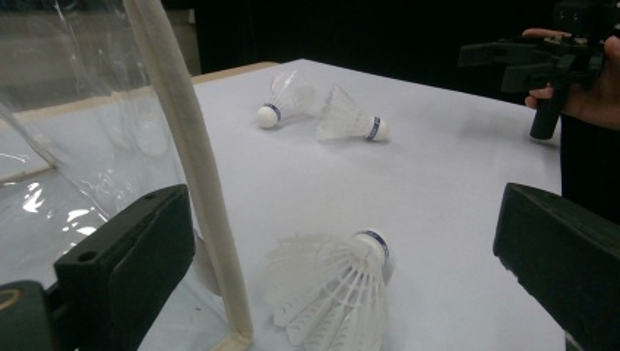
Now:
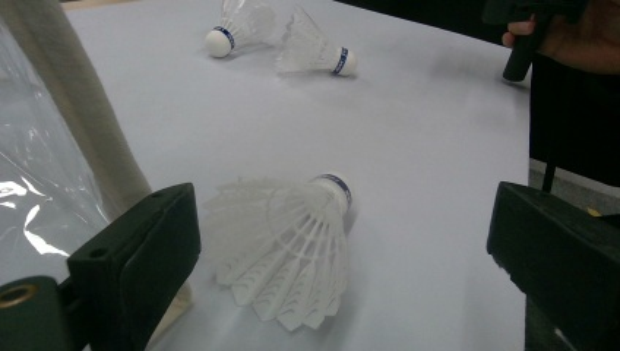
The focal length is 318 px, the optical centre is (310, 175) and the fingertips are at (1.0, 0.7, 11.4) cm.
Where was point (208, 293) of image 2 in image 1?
[266, 333]
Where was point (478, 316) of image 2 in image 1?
out of view
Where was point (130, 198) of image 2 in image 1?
[221, 246]
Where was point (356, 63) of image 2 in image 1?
[388, 129]
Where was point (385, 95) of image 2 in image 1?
[416, 157]
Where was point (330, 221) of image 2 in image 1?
[370, 272]
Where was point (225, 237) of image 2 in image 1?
[281, 284]
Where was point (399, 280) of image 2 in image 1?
[437, 328]
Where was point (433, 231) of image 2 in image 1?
[467, 283]
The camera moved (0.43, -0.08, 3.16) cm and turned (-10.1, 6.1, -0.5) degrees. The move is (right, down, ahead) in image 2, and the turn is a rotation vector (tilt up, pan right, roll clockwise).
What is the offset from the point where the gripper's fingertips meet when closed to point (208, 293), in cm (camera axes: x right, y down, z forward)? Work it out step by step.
In image 1: (266, 333)
Lens distortion: small
Corrected for the turn = (266, 333) rotated by (10.1, -6.1, 0.5) degrees = (234, 270)
Shift in x = 234 - 208 = 26 px
Pixels from centre = 234 - 310 = -76 px
Depth = (focal length * move right - pixels from centre * move ahead) / shift = (318 * 0.43 - (-76) * 3.16) / 26 = (136.74 - (-240.16)) / 26 = 376.9 / 26 = 14.5 cm
Right of the camera = (x - centre x) * depth / focal length = (208 - 310) * 14.5 / 318 = -4.7 cm
Down from the camera = (y - centre y) * depth / focal length = (293 - 175) * 14.5 / 318 = 5.4 cm
From the fingertips = (right, down, depth) - fingertips = (-4.7, 5.4, 14.5) - (1.0, 0.7, 11.4) = (-5.7, 4.7, 3.1) cm
If I closed now, would that point be between the fingertips? no
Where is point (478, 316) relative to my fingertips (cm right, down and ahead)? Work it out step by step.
In image 1: out of view, so can't triangulate
Depth by eye ≈ 15.2 cm
Right of the camera = (x - centre x) * depth / focal length = (478 - 310) * 15.2 / 318 = 8.0 cm
Down from the camera = (y - centre y) * depth / focal length = (316 - 175) * 15.2 / 318 = 6.7 cm
From the fingertips = (right, down, depth) - fingertips = (8.0, 6.7, 15.2) - (1.0, 0.7, 11.4) = (7.0, 6.0, 3.8) cm
If I closed now, would that point be between the fingertips? no
